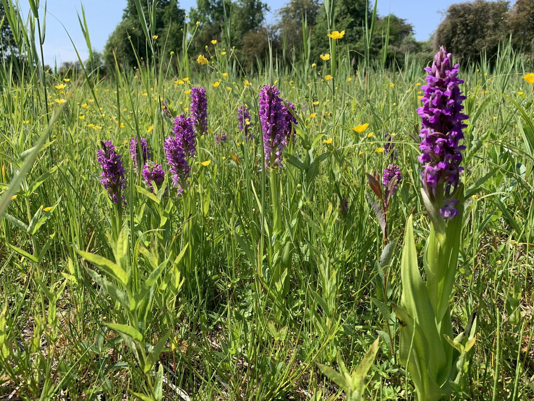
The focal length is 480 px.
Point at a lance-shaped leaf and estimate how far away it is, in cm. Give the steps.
Pixel: (421, 305)
Edges: (410, 215), (442, 382)
Size in the image = √((442 − 410)² + (382 − 215)²) = 170 px
Physical size ≈ 11.5 cm
Distance = focal length × physical size ÷ size in the image = 480 × 11.5 ÷ 170 = 32.5 cm
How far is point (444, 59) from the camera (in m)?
0.317
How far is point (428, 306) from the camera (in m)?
0.324
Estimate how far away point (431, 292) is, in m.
0.334
